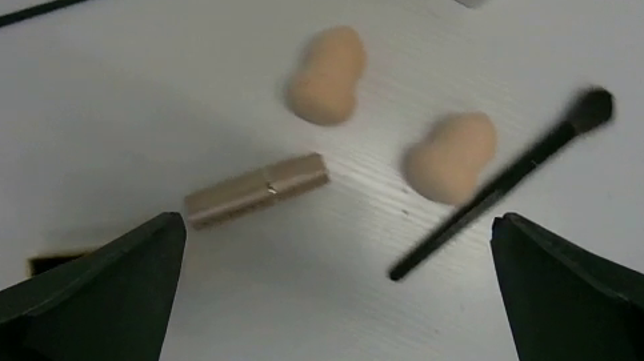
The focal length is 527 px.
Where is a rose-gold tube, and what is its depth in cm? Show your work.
Pixel: (255, 192)
Edge pixels: (249, 172), (262, 207)
Size in the image = sqrt((262 - 249)^2 + (207 - 172)^2) = 37 px
Physical size: about 2.1 cm
Distance = focal length * physical size / size in the image = 527 * 2.1 / 37 = 29.9 cm
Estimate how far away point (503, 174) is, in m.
0.31
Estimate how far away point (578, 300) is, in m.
0.10
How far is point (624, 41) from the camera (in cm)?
33.1
